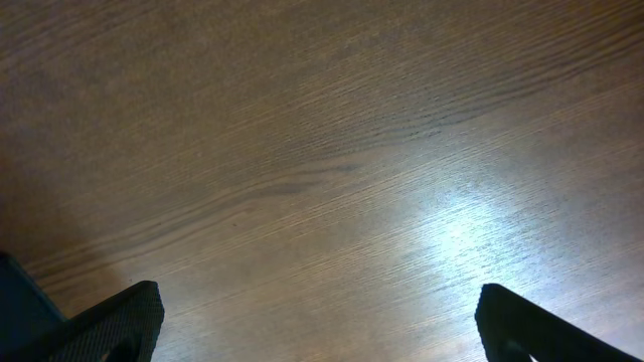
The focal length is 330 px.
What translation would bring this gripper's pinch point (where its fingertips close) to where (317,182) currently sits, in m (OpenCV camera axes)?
(-0.001, -0.033, 0.188)

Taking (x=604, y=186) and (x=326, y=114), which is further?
(x=604, y=186)

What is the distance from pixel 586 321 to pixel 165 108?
0.47 m

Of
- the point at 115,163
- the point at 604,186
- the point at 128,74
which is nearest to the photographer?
the point at 128,74

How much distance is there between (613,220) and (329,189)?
27.6 cm

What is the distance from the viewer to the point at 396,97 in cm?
26.3

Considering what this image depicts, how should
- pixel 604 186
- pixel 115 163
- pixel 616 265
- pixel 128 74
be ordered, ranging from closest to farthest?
pixel 128 74, pixel 115 163, pixel 604 186, pixel 616 265

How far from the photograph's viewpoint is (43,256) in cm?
29.0

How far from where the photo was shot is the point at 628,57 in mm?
263

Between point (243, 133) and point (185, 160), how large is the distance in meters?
0.05

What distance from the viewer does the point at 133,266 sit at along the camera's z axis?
29.8cm

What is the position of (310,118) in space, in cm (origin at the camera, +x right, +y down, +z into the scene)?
(-0.7, -5.0, 26.5)

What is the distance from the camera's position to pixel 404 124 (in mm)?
271

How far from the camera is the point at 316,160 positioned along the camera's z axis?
0.28 m

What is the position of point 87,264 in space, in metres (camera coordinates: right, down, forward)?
(-0.212, 0.078, 0.295)

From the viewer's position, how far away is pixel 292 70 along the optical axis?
0.25 m

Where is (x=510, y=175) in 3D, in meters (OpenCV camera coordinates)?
(0.171, -0.004, 0.290)

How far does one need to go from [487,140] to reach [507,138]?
18 millimetres

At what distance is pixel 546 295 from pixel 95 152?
17.57 inches

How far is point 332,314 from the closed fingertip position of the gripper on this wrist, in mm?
252

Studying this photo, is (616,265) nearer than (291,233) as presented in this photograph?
No

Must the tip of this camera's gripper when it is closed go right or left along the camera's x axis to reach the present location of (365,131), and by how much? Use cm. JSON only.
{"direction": "right", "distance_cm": 3.9}

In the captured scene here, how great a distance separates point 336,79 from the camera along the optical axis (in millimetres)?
257

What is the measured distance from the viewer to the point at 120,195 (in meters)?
0.28

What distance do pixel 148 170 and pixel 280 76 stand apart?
13.5cm

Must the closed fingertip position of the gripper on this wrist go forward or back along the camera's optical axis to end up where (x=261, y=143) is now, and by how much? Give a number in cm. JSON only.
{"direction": "forward", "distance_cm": 17.5}
